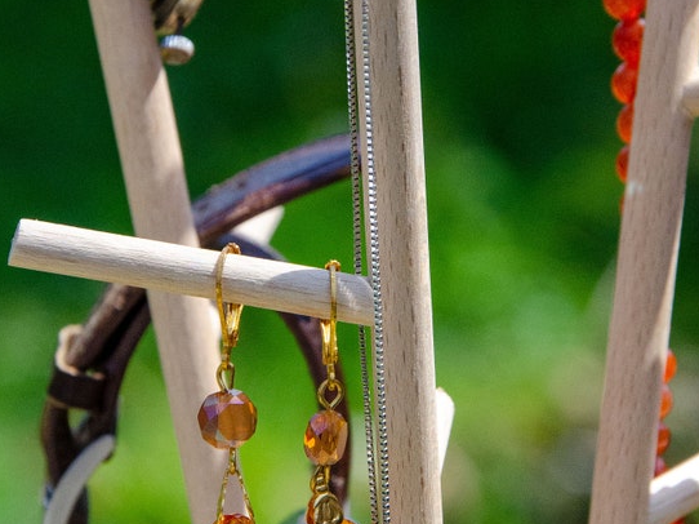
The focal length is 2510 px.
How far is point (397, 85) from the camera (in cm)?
31.8
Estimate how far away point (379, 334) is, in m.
0.325
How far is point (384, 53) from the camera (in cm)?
31.7
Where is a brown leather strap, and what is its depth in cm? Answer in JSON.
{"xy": [101, 387], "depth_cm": 37.5}
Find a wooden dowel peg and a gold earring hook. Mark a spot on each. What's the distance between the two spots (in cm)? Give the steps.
Wooden dowel peg: pixel (188, 270), depth ≈ 31.5 cm
Gold earring hook: pixel (226, 318), depth ≈ 32.1 cm
Gap across the image ≈ 0.8 cm
Depth gap = 32.1 - 31.5 = 0.6 cm
Total distance = sqrt(gap across the image^2 + depth gap^2) = sqrt(0.8^2 + 0.6^2) = 1.0 cm
